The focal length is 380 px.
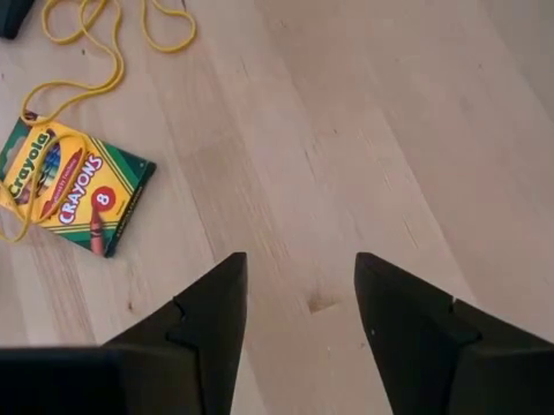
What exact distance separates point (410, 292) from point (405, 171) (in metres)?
0.178

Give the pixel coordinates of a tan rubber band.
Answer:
(13, 189)

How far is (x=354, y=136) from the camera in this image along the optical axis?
0.825ft

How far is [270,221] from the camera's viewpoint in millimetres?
247

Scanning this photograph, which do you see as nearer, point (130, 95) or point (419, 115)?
point (419, 115)

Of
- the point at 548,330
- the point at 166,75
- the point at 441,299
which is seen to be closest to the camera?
the point at 441,299

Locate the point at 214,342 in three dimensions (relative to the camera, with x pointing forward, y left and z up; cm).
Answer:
(6.7, 1.1, -2.4)

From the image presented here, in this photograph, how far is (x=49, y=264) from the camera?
0.260 m

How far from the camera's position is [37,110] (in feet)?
0.932

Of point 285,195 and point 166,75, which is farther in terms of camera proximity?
point 166,75

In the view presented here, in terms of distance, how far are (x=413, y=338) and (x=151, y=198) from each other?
0.220m

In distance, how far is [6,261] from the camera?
0.265m

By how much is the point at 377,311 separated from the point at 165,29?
27.4cm

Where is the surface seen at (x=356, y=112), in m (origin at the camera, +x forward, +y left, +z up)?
(0.254, -0.054, 0.065)

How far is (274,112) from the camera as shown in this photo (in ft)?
0.857

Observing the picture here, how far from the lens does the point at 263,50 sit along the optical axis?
271 mm

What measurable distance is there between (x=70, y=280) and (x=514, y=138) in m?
0.309

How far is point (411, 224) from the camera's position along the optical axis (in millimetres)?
237
